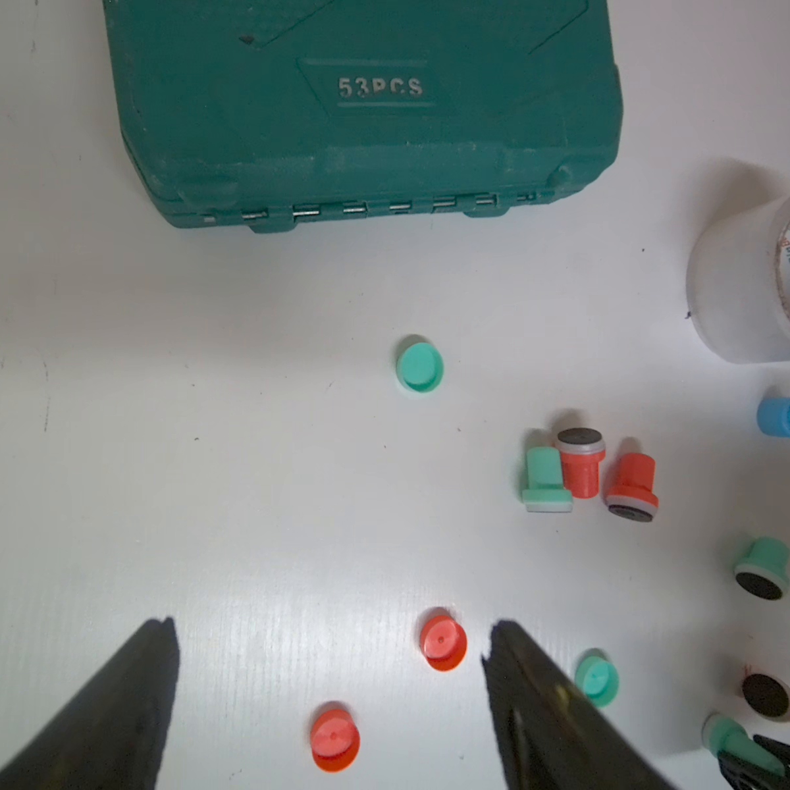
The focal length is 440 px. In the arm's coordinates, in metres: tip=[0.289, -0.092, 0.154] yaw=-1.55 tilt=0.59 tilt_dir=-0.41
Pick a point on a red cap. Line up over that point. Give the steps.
Red cap: pixel (442, 641)
Going straight down, the gripper lands at: (260, 514)
Offset right in the picture ≈ 0.104 m
Offset up in the picture ≈ -0.072 m
Picture right, in the arm's axes = (cos(yaw), sin(yaw)) = (cos(-1.55), sin(-1.55)) = (0.021, -1.000)
Picture up, in the arm's axes = (-sin(yaw), cos(yaw)) = (1.000, 0.021)
Move = offset right * picture right + offset up * picture up = 0.104 * (0.021, -1.000) + (-0.072) * (1.000, 0.021) = (-0.070, -0.106) m
Goal = tip + move = (0.289, -0.092) + (-0.070, -0.106) = (0.219, -0.198) m
Length of the move = sqrt((-0.070)^2 + (-0.106)^2) = 0.127 m
Lined up before moving (within 0.02 m)? 0.127 >= 0.02, so no
